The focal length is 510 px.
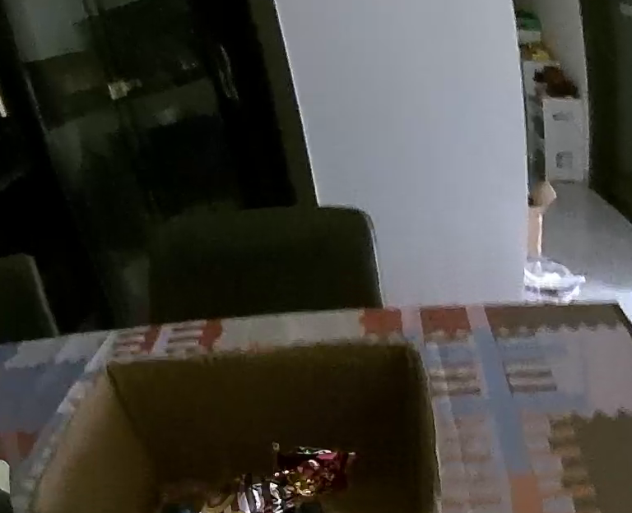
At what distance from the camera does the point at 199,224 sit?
774 millimetres

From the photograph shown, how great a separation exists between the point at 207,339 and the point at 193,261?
16.3 centimetres

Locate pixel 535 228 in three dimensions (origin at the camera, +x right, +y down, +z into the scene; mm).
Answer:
(831, -144, 1812)

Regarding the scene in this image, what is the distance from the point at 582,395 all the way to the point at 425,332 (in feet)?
0.677

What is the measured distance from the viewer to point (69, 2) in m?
1.283

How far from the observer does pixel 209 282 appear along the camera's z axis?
764mm

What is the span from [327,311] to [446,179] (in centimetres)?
79.0

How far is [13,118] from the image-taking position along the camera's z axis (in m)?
1.550

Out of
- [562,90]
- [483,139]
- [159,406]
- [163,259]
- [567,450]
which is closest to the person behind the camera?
[159,406]

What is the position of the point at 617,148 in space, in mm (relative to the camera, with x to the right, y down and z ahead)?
(1887, -786, 2752)

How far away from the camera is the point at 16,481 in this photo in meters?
0.444

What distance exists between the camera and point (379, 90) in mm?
1272

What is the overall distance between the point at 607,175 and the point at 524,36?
121.3cm

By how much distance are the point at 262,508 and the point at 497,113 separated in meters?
1.350

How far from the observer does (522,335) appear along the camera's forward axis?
0.569 m

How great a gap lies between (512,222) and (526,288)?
306 millimetres

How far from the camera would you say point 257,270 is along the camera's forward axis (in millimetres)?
744

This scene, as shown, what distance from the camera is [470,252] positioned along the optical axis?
1448 mm

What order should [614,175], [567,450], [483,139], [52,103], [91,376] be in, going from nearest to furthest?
[567,450] < [91,376] < [483,139] < [52,103] < [614,175]

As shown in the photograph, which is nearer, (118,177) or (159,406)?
(159,406)

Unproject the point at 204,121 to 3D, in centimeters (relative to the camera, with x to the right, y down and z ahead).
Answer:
(-31.1, -40.9, 144.3)

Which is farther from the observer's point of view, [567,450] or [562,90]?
[562,90]

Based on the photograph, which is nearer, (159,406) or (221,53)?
(159,406)
